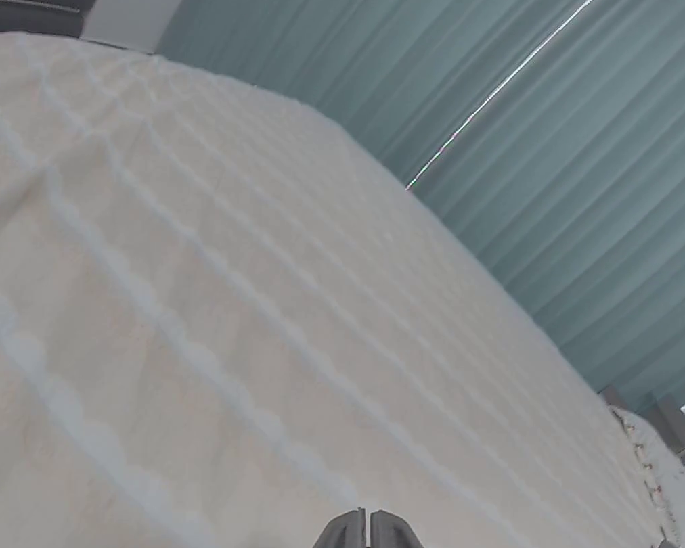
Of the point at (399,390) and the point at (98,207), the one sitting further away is the point at (399,390).
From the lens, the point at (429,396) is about 31.7 cm away.
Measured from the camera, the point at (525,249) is 137.4 cm away.
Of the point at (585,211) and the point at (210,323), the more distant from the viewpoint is the point at (585,211).
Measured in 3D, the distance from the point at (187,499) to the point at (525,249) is 151.3 cm.
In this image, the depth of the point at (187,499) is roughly 13.1 cm.
